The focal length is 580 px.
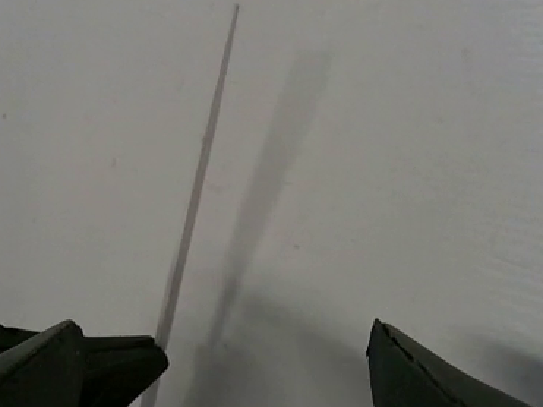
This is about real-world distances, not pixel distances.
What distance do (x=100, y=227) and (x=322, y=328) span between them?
0.20 metres

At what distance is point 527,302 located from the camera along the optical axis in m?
0.18

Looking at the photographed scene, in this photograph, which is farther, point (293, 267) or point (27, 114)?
point (27, 114)

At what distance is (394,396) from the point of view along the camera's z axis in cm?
12.0

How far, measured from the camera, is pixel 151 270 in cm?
33.2

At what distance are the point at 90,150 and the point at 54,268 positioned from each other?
0.355 ft

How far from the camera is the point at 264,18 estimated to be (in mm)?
261

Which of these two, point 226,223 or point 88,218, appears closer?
point 226,223

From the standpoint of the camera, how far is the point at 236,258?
0.907ft

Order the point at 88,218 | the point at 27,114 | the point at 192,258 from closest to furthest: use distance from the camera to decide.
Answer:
1. the point at 192,258
2. the point at 88,218
3. the point at 27,114

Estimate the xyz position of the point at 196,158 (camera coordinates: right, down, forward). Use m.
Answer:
(-0.039, -0.022, 0.298)

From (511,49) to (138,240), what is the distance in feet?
0.76

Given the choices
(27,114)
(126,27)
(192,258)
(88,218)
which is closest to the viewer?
(192,258)

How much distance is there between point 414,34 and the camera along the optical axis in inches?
8.13

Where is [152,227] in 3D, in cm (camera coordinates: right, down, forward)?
(-6.9, 1.4, 33.0)

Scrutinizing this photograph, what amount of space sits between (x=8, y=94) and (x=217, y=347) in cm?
33.0

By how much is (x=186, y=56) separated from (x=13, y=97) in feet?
0.81

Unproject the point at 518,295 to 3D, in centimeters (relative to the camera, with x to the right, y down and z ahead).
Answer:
(7.7, 2.9, 17.8)

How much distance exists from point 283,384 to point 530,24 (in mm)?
170

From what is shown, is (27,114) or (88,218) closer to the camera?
(88,218)

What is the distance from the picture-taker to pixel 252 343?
26.8 centimetres

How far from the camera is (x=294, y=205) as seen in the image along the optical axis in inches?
9.75

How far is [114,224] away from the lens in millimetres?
363
